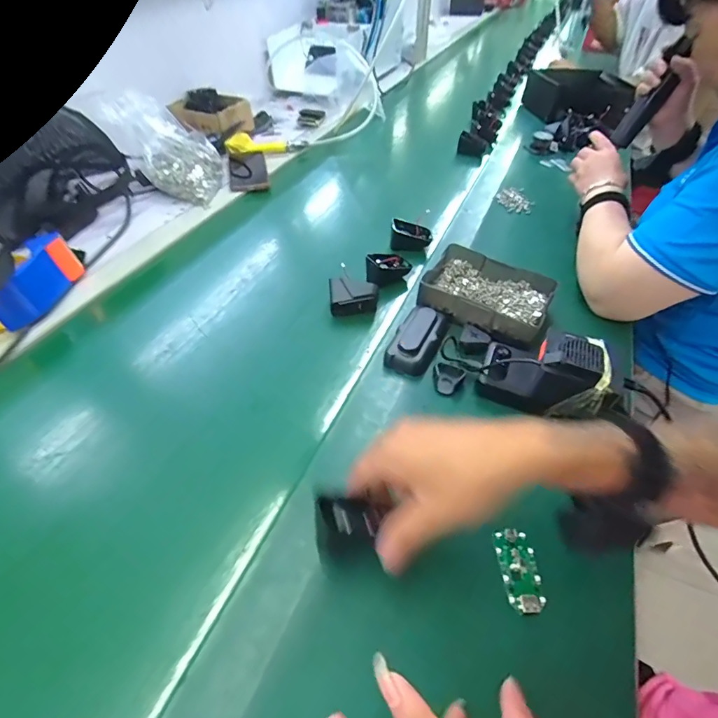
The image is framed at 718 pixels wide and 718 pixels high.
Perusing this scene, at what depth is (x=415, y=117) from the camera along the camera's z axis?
5.459ft

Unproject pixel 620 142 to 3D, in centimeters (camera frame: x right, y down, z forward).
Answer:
(46.9, -38.9, 74.8)

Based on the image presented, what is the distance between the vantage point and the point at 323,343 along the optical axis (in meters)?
0.55

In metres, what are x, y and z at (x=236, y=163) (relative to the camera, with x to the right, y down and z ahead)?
(-0.289, -0.460, 0.981)

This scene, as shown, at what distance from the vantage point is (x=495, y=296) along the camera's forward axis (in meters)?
0.58

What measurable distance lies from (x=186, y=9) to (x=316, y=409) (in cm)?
112.0

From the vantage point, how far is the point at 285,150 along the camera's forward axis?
0.96m

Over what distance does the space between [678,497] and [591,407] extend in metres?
0.13

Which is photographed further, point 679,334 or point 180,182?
point 180,182

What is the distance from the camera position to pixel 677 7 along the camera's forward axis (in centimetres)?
52.4

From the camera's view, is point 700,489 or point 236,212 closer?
point 700,489

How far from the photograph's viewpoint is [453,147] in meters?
0.99

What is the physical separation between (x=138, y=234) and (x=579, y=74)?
127.5 centimetres

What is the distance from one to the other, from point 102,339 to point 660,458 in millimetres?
717

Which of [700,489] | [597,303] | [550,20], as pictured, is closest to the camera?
[700,489]

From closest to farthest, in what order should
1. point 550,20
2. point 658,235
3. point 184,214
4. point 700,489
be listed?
1. point 700,489
2. point 658,235
3. point 184,214
4. point 550,20

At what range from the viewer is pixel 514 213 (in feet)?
2.56

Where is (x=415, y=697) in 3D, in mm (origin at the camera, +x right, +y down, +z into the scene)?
(28, 166, 205)

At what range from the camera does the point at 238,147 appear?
0.94m

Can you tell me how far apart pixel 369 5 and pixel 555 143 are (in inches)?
35.16

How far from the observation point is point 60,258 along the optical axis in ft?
1.92

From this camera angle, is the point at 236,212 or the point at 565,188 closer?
the point at 236,212

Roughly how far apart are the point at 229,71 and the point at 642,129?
1.03m
